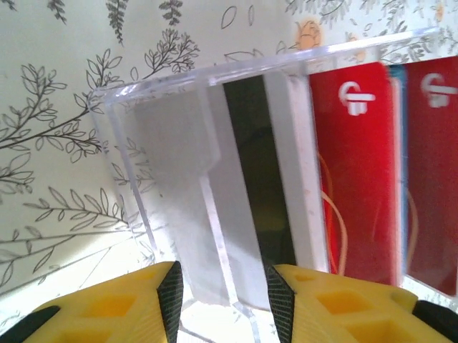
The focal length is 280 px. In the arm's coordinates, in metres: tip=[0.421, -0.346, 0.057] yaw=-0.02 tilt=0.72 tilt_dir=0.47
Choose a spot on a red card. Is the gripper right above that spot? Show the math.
Red card: pixel (352, 96)
Spot straight below the gripper: (236, 273)
Gap right in the image ≈ 0.028 m
Gap up in the image ≈ 0.058 m
Image right, in the arm's axes = (cos(yaw), sin(yaw)) = (cos(-0.02), sin(-0.02)) = (1.000, -0.020)
Image up, in the arm's axes = (-sin(yaw), cos(yaw)) = (0.020, 1.000)
Move = gap right × image right + gap up × image up = 0.028 × (1.000, -0.020) + 0.058 × (0.020, 1.000) = (0.029, 0.057) m
New position = tip + move = (0.421, -0.346) + (0.029, 0.057) = (0.450, -0.289) m
Length of the move = √(0.029² + 0.057²) = 0.064 m
Lined up (within 0.02 m)? 0.064 ≥ 0.02, so no
